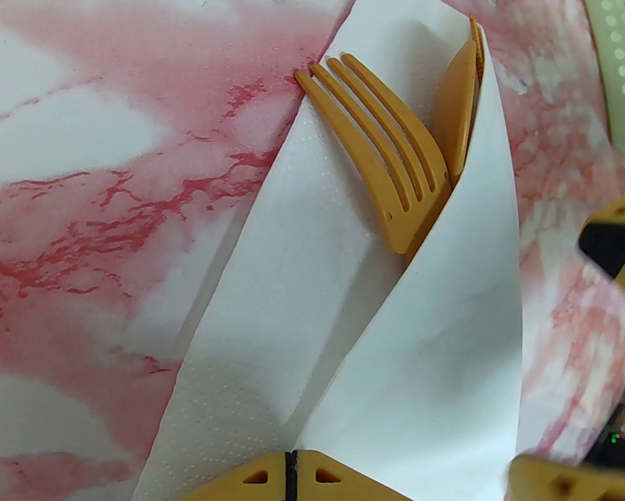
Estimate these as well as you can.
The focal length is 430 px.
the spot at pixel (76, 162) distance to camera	6.4 centimeters
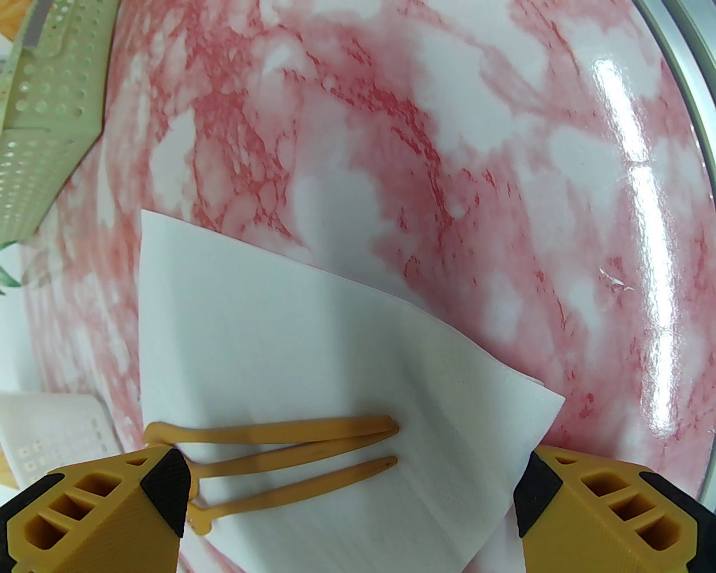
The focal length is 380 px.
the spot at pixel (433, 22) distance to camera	9.2 centimeters
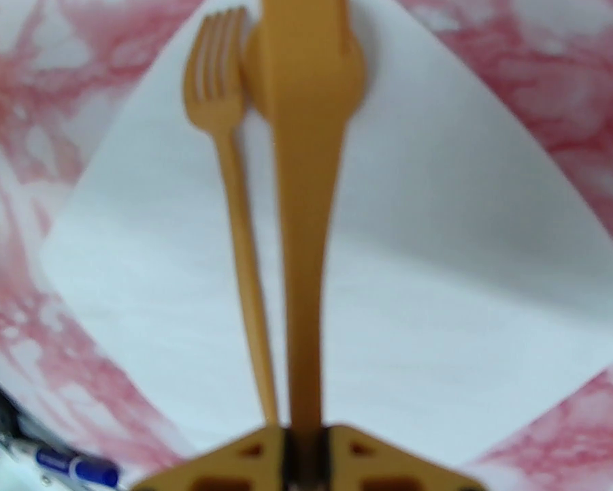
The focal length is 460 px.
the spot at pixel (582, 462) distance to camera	14.2 centimeters
